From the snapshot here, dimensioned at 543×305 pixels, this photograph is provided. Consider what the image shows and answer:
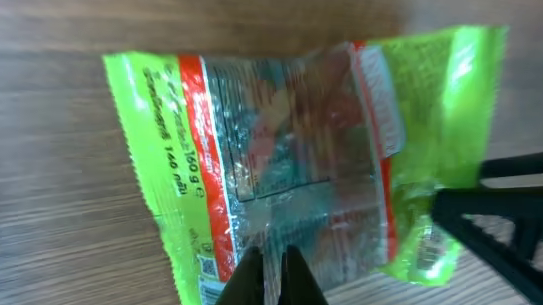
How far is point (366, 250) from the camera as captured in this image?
16.1 cm

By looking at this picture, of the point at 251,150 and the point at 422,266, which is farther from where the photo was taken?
the point at 422,266

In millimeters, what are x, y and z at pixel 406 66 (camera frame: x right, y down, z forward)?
(62, -39, 147)

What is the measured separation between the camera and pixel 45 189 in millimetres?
126

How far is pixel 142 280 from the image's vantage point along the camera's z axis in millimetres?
153

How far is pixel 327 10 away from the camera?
15.4 cm

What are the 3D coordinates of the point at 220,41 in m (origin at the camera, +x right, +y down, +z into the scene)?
(-0.022, -0.047, 0.138)

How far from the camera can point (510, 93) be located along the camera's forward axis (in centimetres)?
22.9

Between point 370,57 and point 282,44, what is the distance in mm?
40

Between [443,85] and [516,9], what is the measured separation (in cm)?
11.6

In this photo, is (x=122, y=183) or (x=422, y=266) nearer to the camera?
(x=122, y=183)

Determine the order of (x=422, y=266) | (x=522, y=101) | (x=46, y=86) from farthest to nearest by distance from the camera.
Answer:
(x=522, y=101) → (x=422, y=266) → (x=46, y=86)

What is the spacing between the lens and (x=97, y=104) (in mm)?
125

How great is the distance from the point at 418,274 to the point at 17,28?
211 mm

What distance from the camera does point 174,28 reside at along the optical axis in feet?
0.42

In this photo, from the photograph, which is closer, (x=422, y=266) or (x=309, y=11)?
(x=309, y=11)

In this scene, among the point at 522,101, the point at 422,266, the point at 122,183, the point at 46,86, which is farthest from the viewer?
the point at 522,101

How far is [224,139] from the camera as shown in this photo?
12.9 centimetres

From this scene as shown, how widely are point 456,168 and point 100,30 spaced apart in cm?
17.2

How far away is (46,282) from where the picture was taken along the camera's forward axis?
135 mm

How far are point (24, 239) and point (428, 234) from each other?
0.18 metres

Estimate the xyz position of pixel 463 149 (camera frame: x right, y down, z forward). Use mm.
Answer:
(98, -2, 163)

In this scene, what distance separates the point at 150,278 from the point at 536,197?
0.17 m
